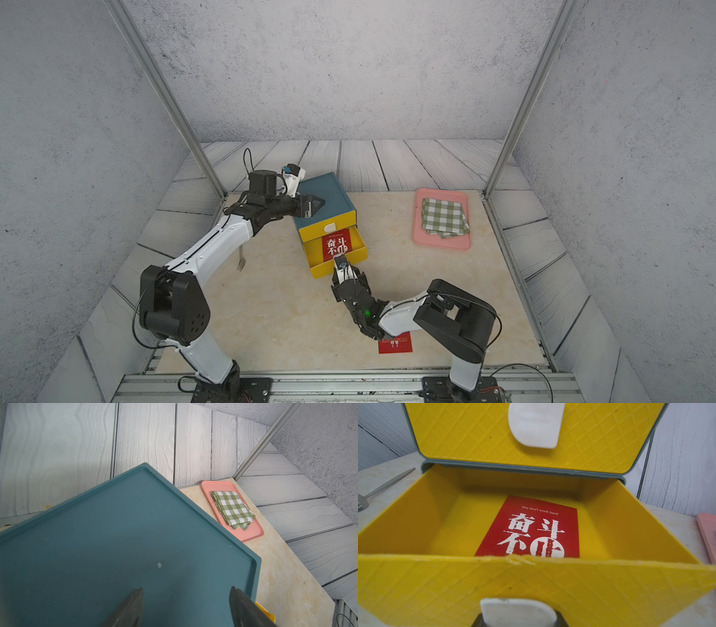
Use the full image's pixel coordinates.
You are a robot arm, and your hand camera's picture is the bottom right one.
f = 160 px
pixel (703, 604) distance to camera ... 25.3 cm
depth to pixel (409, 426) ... 11.6 cm
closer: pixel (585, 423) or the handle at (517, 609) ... the handle at (517, 609)
